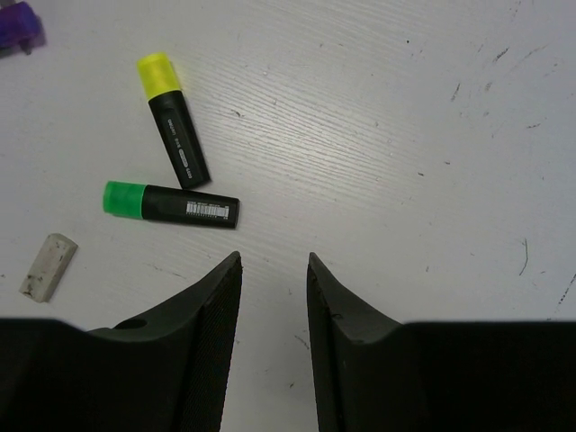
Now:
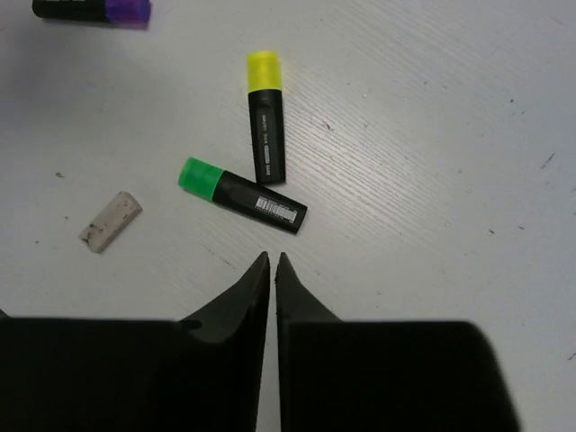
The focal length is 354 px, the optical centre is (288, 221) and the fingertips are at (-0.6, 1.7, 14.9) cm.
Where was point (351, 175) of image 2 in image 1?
[273, 155]
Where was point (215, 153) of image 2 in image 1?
[133, 170]
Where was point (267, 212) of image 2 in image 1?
[200, 215]
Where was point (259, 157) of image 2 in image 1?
[177, 162]
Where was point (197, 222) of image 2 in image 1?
[136, 243]
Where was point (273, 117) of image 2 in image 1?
[179, 120]
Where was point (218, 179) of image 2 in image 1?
[142, 195]
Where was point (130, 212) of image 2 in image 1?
[64, 253]
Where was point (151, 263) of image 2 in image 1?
[102, 296]
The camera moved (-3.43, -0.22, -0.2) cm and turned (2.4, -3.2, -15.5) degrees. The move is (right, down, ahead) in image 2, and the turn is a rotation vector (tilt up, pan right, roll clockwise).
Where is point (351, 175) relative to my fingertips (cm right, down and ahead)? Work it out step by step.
In image 1: (273, 155)
Lens distortion: small
With the camera's turn undone = (273, 155) rotated by (-2.4, 3.2, 15.5) degrees = (309, 171)
Shift in x = 309 - 351 = -42 px
Pixels from centre = 309 - 288 = 21 px
Depth = (focal length · move right - pixels from centre · move ahead) / shift = (354 · (-3.43) - 21 · (-0.2)) / (-42) = (-1214.22 - (-4.2)) / (-42) = -1210.02 / (-42) = 28.8 cm
Right of the camera = (x - centre x) · depth / focal length = (351 - 288) · 28.8 / 354 = 5.1 cm
Down from the camera = (y - centre y) · depth / focal length = (175 - 221) · 28.8 / 354 = -3.7 cm
Offset = (right, down, depth) - fingertips = (5.1, -3.7, 28.8) - (-0.6, 1.7, 14.9) = (5.7, -5.4, 13.9) cm
Between the fingers? no
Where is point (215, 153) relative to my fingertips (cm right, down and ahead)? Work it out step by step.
In image 1: (133, 170)
Lens distortion: small
With the camera's turn undone = (133, 170) rotated by (-2.4, 3.2, 15.5) degrees = (173, 150)
Shift in x = 173 - 215 = -42 px
Pixels from centre = 173 - 288 = -115 px
Depth = (focal length · move right - pixels from centre · move ahead) / shift = (354 · (-3.43) - (-115) · (-0.2)) / (-42) = (-1214.22 - 23) / (-42) = -1237.22 / (-42) = 29.5 cm
Right of the camera = (x - centre x) · depth / focal length = (215 - 288) · 29.5 / 354 = -6.1 cm
Down from the camera = (y - centre y) · depth / focal length = (153 - 221) · 29.5 / 354 = -5.7 cm
Offset = (right, down, depth) - fingertips = (-6.1, -5.7, 29.5) - (-0.6, 1.7, 14.9) = (-5.5, -7.4, 14.6) cm
Between the fingers? no
